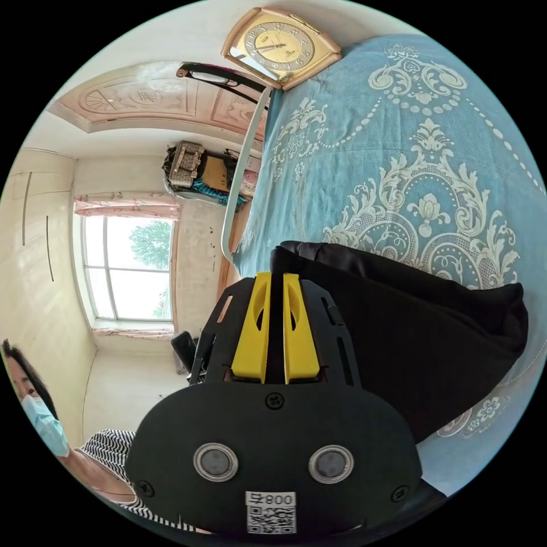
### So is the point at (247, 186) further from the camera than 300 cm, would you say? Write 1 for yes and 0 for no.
0

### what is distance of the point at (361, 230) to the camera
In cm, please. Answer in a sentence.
The camera is 23.1 cm from the point at (361, 230).

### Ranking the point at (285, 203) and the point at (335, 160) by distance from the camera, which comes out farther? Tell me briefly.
The point at (285, 203), I'd say.

